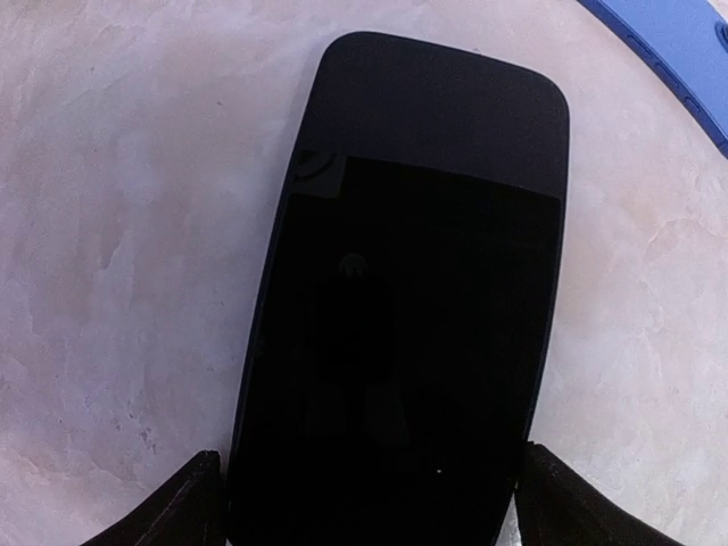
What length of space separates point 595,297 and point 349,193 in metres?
0.073

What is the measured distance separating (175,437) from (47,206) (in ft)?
0.281

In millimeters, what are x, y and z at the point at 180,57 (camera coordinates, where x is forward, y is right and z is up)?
(106, -59, 69)

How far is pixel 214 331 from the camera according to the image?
99mm

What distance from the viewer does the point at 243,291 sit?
0.100 meters

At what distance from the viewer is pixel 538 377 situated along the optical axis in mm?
94

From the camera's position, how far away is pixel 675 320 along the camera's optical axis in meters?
0.099

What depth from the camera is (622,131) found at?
0.342ft

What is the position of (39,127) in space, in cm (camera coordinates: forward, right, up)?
(10.5, -11.8, 5.3)

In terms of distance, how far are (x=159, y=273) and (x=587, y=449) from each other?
13.1 cm

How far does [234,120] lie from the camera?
0.342 ft

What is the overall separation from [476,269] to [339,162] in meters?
0.043

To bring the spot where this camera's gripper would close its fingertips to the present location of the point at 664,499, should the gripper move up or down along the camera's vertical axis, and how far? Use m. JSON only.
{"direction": "down", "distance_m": 0.026}

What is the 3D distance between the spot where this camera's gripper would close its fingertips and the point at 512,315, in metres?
0.053

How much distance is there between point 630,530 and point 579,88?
0.120m

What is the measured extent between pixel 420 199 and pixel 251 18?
8.1 centimetres

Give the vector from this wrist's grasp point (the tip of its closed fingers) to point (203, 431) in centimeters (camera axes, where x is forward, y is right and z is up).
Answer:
(0.3, -4.5, 0.8)

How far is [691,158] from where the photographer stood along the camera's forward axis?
0.104m

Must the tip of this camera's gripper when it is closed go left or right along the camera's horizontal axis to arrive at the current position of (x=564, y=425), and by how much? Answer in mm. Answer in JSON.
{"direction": "right", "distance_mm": 54}

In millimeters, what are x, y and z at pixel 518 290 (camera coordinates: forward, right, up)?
(95, 38, -4)

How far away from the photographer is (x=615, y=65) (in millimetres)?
107

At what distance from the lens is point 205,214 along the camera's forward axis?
0.102 m
